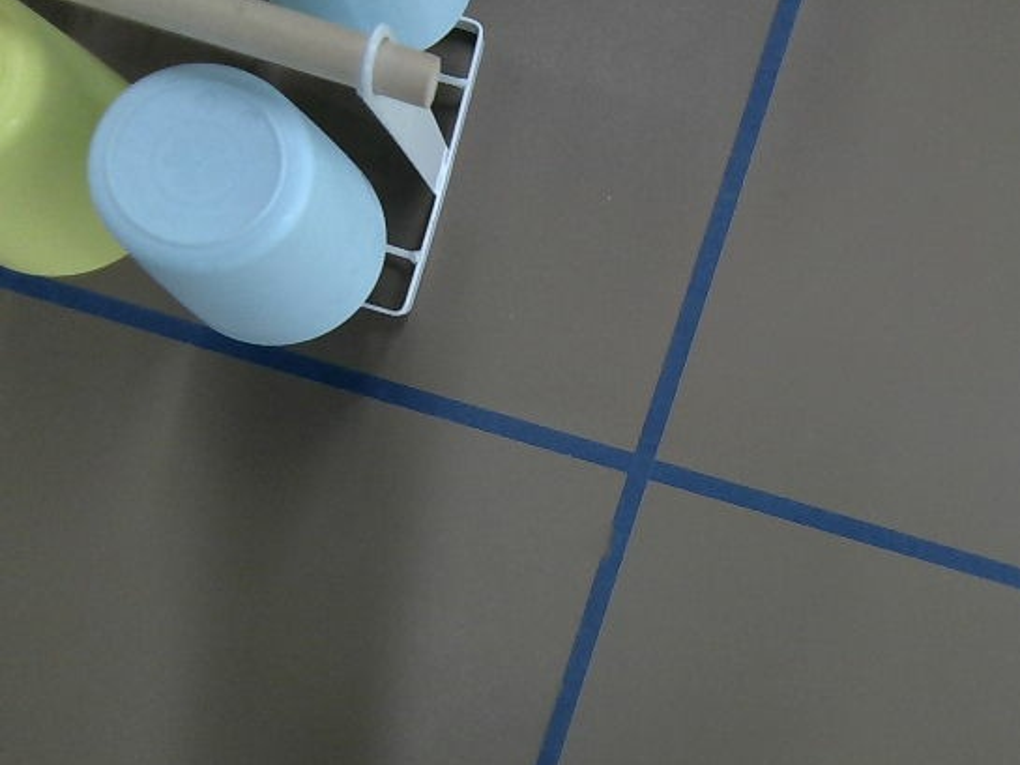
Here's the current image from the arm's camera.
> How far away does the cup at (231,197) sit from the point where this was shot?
From the lens, the cup at (231,197) is about 8.8 in away.
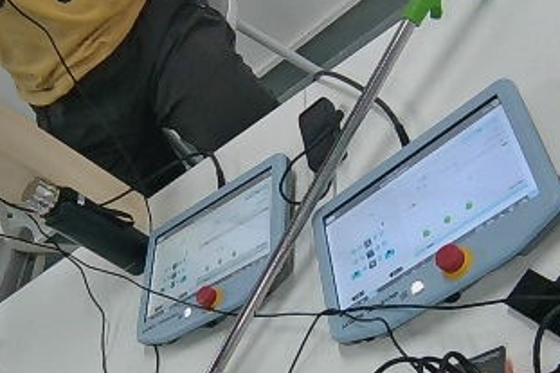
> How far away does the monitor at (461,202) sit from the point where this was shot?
From the lens, the monitor at (461,202) is about 35.2 in away.
